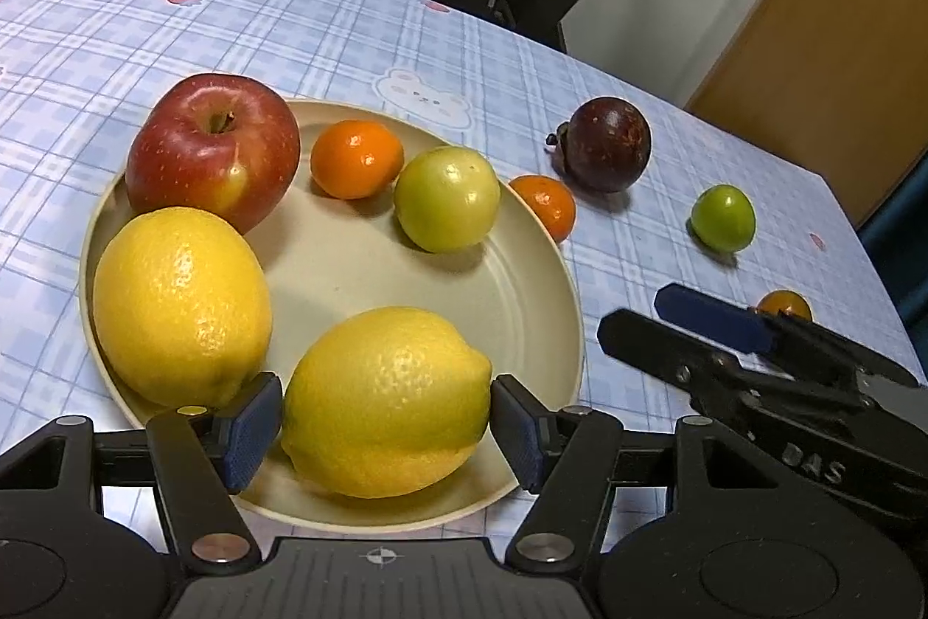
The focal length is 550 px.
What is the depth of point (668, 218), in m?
0.347
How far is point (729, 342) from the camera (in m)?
0.197
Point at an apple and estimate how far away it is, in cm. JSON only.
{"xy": [213, 150], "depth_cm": 17.5}
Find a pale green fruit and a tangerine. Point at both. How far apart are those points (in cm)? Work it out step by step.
Pale green fruit: at (447, 198), depth ≈ 22.3 cm
Tangerine: at (357, 158), depth ≈ 23.3 cm
Gap across the image ≈ 4.1 cm
Depth gap = 23.3 − 22.3 = 1.0 cm
Straight-line distance = √(gap across the image² + depth gap²) = √(4.1² + 1.0²) = 4.2 cm
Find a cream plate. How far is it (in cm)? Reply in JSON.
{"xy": [532, 316], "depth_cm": 23.5}
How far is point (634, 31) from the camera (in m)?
1.153
